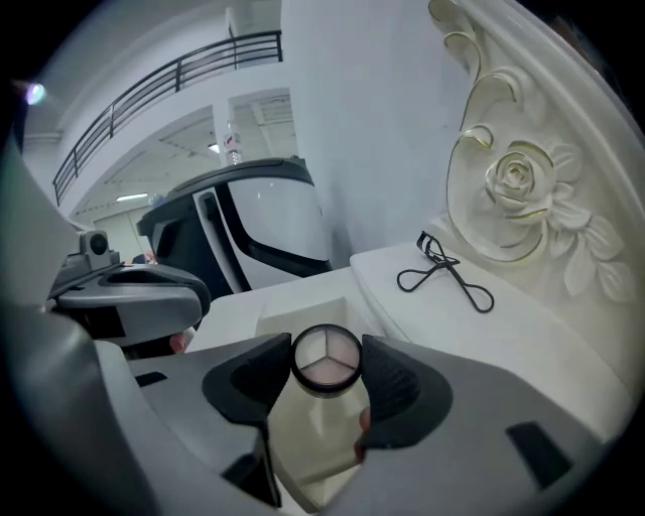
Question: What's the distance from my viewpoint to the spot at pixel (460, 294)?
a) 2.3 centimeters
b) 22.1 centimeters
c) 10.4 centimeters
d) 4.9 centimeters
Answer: c

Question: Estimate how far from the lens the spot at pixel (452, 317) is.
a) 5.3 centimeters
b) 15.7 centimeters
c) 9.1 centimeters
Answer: c

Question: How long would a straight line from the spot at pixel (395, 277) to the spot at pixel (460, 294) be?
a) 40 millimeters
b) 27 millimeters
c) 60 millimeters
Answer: c

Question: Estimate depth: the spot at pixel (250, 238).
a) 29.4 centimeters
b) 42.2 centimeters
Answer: b

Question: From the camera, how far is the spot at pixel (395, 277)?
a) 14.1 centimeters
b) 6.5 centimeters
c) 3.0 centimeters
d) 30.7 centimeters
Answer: a

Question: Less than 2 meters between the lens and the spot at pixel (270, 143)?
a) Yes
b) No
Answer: b

